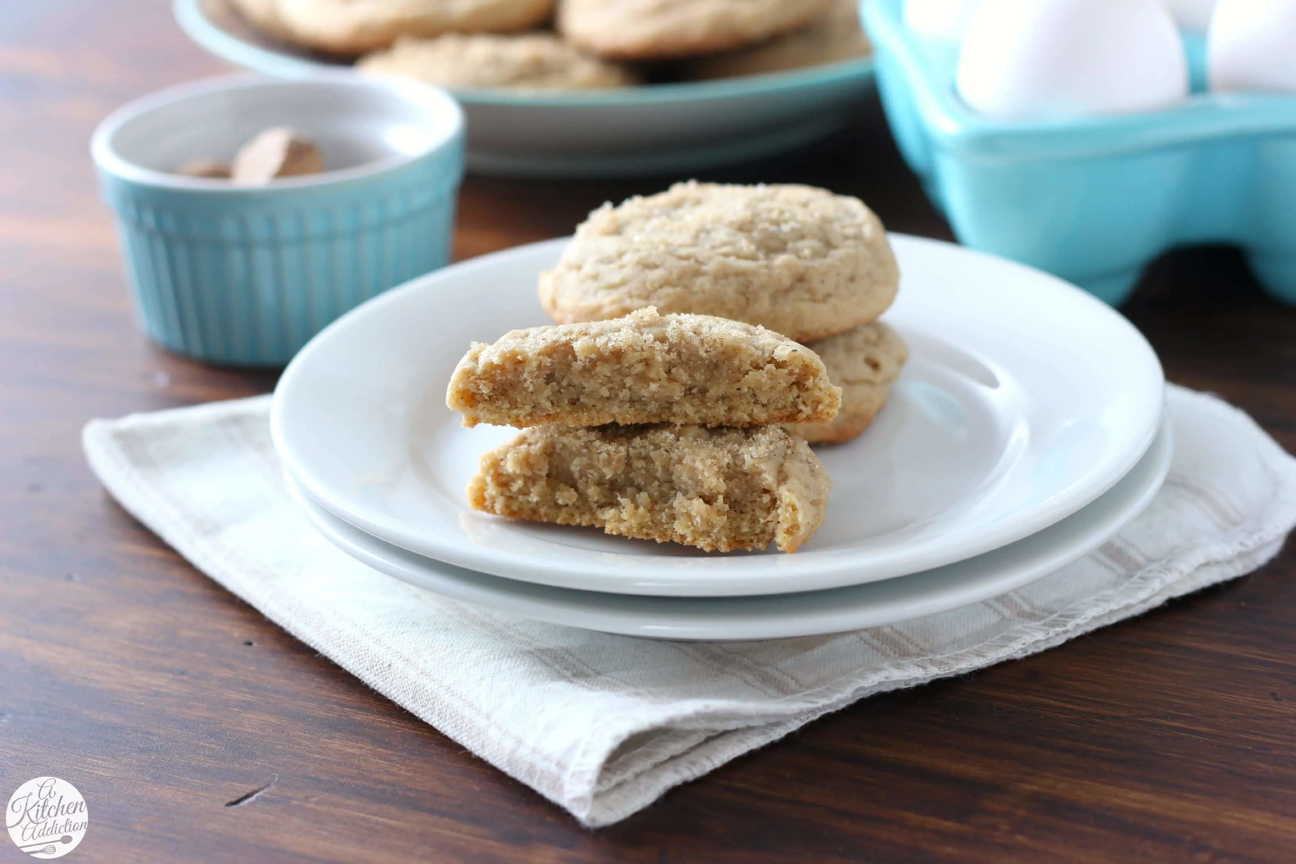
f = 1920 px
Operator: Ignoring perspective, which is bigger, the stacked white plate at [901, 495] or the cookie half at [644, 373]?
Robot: stacked white plate
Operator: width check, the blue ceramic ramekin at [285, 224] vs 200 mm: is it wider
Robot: Nope
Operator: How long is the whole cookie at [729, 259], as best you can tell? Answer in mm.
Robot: 76
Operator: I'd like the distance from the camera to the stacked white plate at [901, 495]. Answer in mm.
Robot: 402
